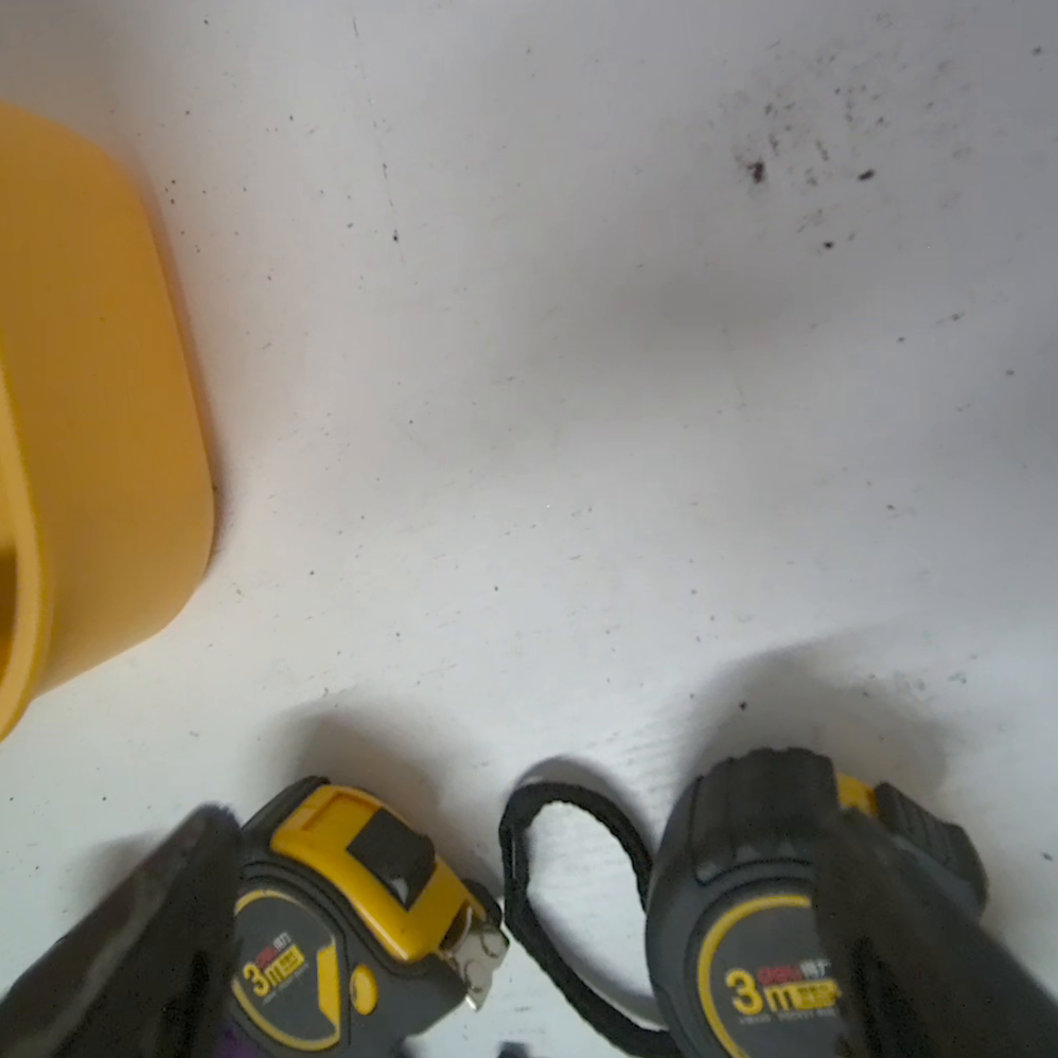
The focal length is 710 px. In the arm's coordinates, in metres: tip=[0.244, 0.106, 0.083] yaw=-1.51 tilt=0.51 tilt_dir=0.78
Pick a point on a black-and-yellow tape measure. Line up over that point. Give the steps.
Black-and-yellow tape measure: at (369, 937)
Where the gripper would land: (632, 641)
Gap right in the picture ~ -0.052 m
Gap up in the picture ~ -0.059 m
Picture right, in the arm's axes = (cos(yaw), sin(yaw)) = (cos(-1.51), sin(-1.51)) = (0.061, -0.998)
Picture up, in the arm's axes = (-sin(yaw), cos(yaw)) = (0.998, 0.061)
Move = gap right * picture right + gap up * picture up = -0.052 * (0.061, -0.998) + (-0.059) * (0.998, 0.061) = (-0.062, 0.048) m
Target = tip + move = (0.244, 0.106) + (-0.062, 0.048) = (0.182, 0.154) m
Length of the move = sqrt((-0.062)**2 + 0.048**2) = 0.078 m
Already lined up (within 0.02 m)? 0.078 >= 0.02, so no
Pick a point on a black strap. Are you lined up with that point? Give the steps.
Black strap: at (637, 1039)
Where the gripper would land: (632, 641)
Gap right in the picture ~ 0.003 m
Gap up in the picture ~ -0.092 m
Picture right, in the arm's axes = (cos(yaw), sin(yaw)) = (cos(-1.51), sin(-1.51)) = (0.061, -0.998)
Picture up, in the arm's axes = (-sin(yaw), cos(yaw)) = (0.998, 0.061)
Move = gap right * picture right + gap up * picture up = 0.003 * (0.061, -0.998) + (-0.092) * (0.998, 0.061) = (-0.092, -0.009) m
Target = tip + move = (0.244, 0.106) + (-0.092, -0.009) = (0.152, 0.097) m
Length of the move = sqrt((-0.092)**2 + (-0.009)**2) = 0.092 m
Lined up (within 0.02 m)? 0.092 >= 0.02, so no
